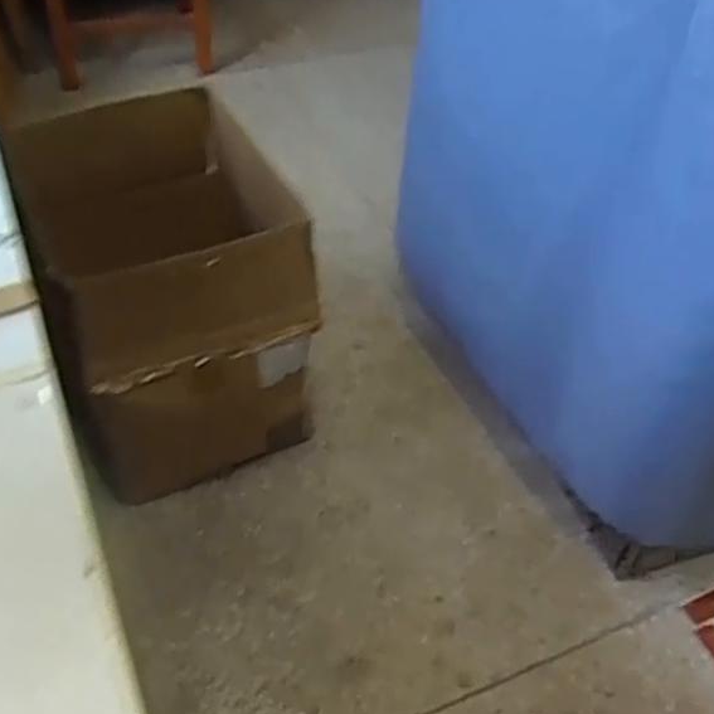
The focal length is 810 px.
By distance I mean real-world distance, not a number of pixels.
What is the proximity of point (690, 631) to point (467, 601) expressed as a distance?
31.0cm

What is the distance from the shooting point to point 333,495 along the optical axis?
1.287 metres

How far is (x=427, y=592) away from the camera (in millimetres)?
1180

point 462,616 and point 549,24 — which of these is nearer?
point 549,24

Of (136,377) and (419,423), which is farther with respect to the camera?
(419,423)

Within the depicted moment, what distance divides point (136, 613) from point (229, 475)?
28.6 cm

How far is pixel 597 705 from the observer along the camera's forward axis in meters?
1.079

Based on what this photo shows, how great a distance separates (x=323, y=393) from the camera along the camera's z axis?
4.572ft

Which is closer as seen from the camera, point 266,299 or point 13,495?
point 13,495

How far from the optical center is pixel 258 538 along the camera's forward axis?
1214 mm

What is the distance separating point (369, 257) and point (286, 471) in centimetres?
55.9

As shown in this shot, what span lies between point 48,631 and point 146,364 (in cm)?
76.1

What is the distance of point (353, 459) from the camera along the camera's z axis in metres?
1.337

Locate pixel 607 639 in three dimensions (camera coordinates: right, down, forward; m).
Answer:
(0.348, 0.392, 1.139)

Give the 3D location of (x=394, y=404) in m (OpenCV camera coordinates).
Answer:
(0.065, 0.084, 1.419)

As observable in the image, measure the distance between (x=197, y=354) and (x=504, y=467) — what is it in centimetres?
55.5

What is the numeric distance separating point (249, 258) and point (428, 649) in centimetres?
57.6

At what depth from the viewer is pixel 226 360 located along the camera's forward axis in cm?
114.7

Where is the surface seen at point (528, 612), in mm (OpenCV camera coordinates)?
(255, 381, 1216)

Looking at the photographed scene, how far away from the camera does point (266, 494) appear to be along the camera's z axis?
127.8 centimetres

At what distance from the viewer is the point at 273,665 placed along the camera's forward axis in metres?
1.091

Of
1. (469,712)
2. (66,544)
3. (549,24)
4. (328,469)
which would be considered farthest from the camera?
(328,469)

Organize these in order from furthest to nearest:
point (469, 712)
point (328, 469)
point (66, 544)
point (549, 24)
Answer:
1. point (328, 469)
2. point (469, 712)
3. point (549, 24)
4. point (66, 544)
